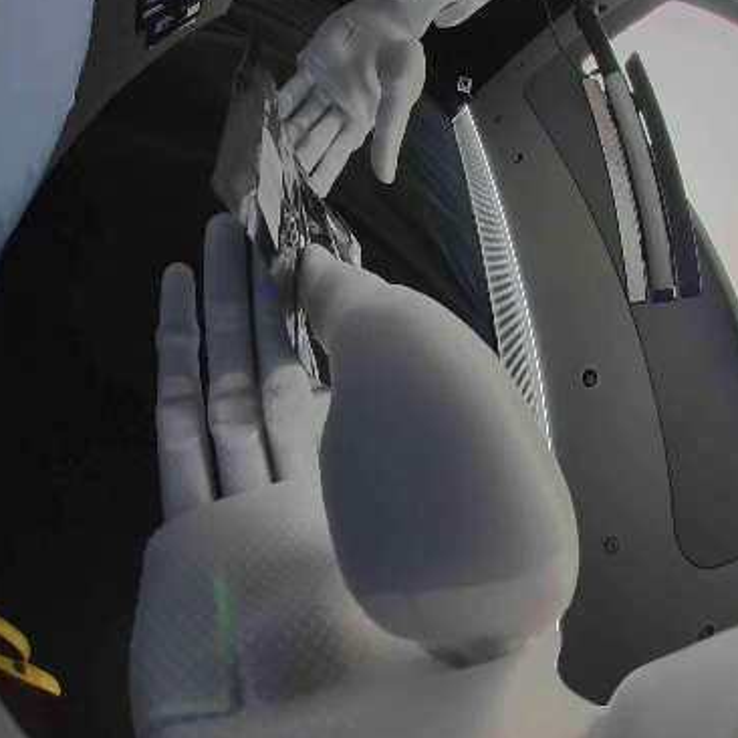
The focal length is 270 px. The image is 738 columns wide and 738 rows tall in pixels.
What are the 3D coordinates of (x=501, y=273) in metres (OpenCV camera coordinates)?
(0.815, -0.460, 1.498)

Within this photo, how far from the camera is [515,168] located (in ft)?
5.175

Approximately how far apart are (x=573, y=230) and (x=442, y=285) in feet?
2.844

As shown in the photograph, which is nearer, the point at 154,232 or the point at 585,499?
the point at 154,232

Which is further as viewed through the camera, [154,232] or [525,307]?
[525,307]

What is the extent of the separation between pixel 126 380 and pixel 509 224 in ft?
6.572

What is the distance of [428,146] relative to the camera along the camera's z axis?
161.9cm

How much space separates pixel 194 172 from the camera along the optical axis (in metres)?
0.585

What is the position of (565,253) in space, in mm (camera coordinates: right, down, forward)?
(1108, -499, 1222)

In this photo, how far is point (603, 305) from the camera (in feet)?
3.360

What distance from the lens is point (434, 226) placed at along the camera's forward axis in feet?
4.354

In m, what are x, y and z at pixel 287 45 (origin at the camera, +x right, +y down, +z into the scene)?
(-0.437, -1.359, 0.972)

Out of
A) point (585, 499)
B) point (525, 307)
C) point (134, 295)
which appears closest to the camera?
point (134, 295)

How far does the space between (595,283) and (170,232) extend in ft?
5.734

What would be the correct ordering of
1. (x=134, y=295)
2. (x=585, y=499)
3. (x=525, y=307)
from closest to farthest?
1. (x=134, y=295)
2. (x=585, y=499)
3. (x=525, y=307)

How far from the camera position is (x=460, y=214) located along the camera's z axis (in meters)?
1.587

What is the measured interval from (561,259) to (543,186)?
475 millimetres

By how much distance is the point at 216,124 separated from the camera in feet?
2.133

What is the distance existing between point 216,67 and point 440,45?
2252 millimetres

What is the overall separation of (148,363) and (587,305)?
1721 millimetres

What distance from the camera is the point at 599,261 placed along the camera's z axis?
3.460 feet

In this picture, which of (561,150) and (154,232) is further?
(561,150)

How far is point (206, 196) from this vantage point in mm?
597
